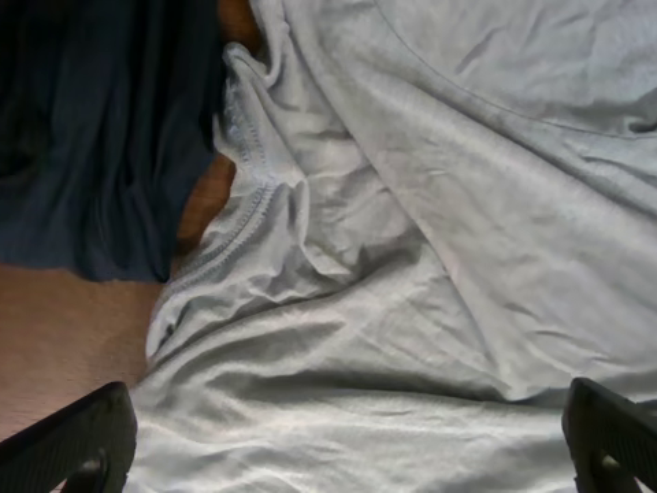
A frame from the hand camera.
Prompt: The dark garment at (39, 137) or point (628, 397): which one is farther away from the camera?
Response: point (628, 397)

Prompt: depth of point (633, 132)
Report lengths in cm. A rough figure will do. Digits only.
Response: 22

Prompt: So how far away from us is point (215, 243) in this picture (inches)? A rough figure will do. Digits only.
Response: 9

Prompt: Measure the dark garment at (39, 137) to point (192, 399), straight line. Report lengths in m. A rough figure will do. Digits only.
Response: 0.15

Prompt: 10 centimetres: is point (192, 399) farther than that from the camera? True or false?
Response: True

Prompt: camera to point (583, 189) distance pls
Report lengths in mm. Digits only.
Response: 226

